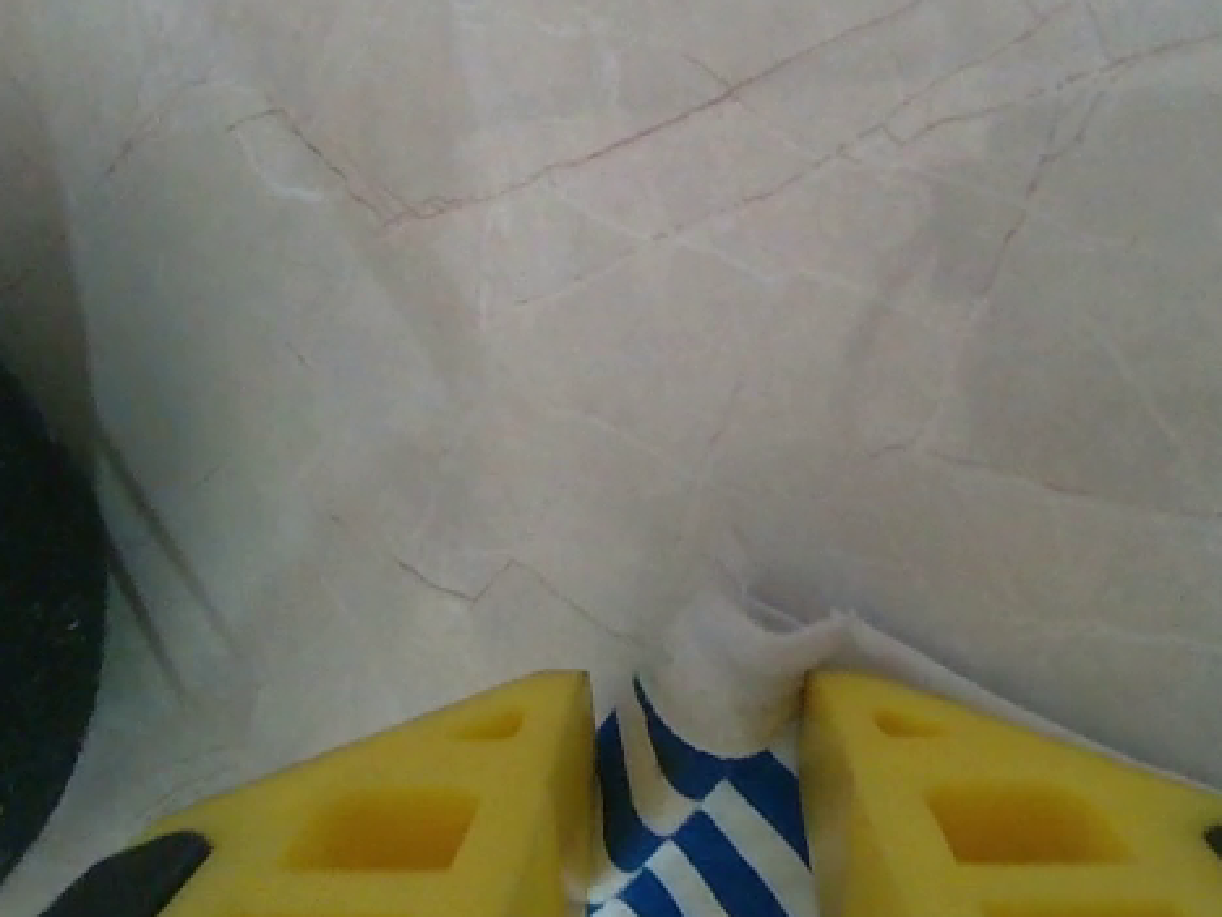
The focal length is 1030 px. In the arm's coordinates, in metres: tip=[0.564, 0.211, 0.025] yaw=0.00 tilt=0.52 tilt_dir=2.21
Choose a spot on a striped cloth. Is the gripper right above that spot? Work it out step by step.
Striped cloth: pixel (703, 881)
Where the gripper would land: (701, 721)
Error right in the image ≈ 0.000 m
Error up in the image ≈ -0.016 m
Image right, in the arm's axes = (cos(yaw), sin(yaw)) = (cos(0.00), sin(0.00)) = (1.000, 0.000)
Image up, in the arm's axes = (-sin(yaw), cos(yaw)) = (0.000, 1.000)
Move = error right · image right + error up · image up = 0.000 · (1.000, 0.000) + (-0.016) · (0.000, 1.000) = (0.000, -0.016) m
Goal = tip + move = (0.564, 0.211) + (0.000, -0.016) = (0.564, 0.195) m
Distance to move = √(0.000² + (-0.016)²) = 0.016 m
Lined up (within 0.02 m)? 0.016 < 0.02, so yes
